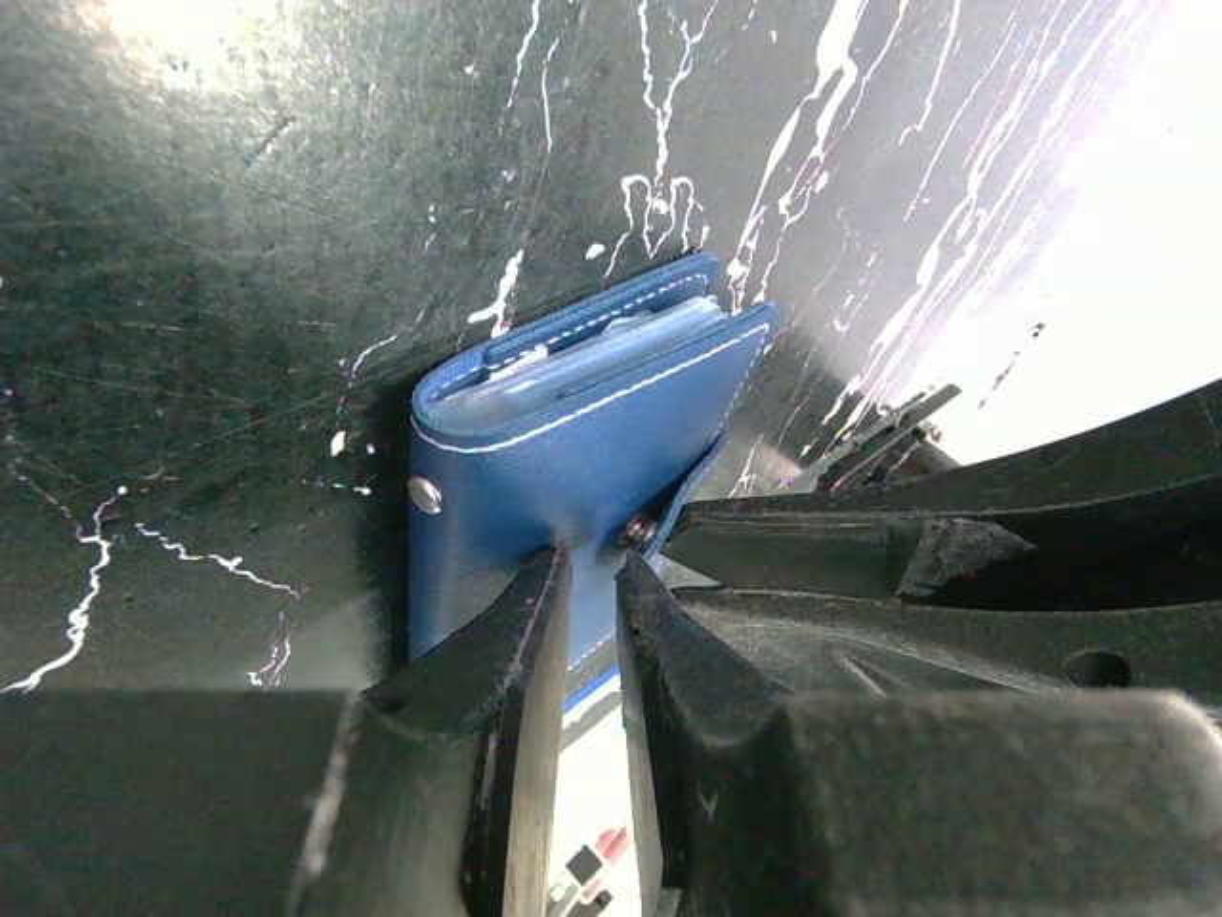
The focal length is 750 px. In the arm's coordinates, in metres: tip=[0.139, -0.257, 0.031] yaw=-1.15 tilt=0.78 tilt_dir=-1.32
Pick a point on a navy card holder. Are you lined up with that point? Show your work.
Navy card holder: at (592, 472)
Spot straight below the gripper: (580, 551)
Gap right in the picture: about 0.004 m
Gap up in the picture: about 0.024 m
Picture right, in the arm's axes = (cos(yaw), sin(yaw)) = (cos(-1.15), sin(-1.15)) = (0.408, -0.913)
Picture up, in the arm's axes = (-sin(yaw), cos(yaw)) = (0.913, 0.408)
Move = gap right * picture right + gap up * picture up = 0.004 * (0.408, -0.913) + 0.024 * (0.913, 0.408) = (0.024, 0.006) m
New position = tip + move = (0.139, -0.257) + (0.024, 0.006) = (0.163, -0.251) m
Distance to move = sqrt(0.024^2 + 0.006^2) = 0.025 m
Lined up (within 0.02 m)? 0.025 >= 0.02, so no
